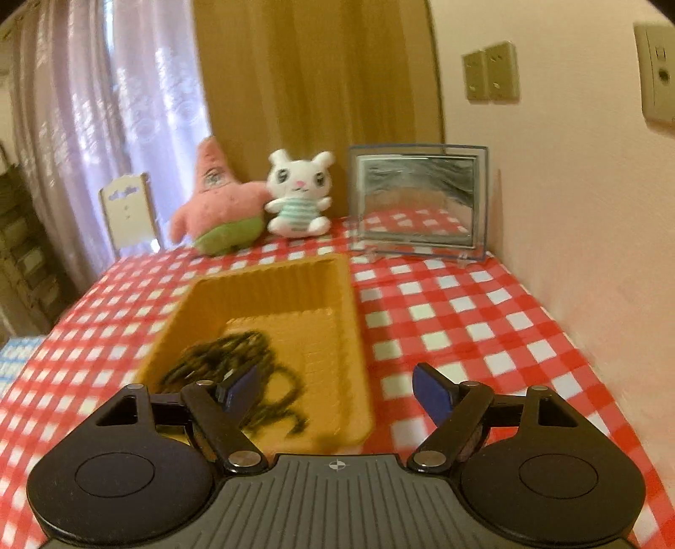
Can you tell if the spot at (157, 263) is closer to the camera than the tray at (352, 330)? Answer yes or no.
No.
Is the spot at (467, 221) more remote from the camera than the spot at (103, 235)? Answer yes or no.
No.
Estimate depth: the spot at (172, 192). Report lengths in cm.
Approximately 139.1 cm.
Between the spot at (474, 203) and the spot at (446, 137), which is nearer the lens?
The spot at (474, 203).
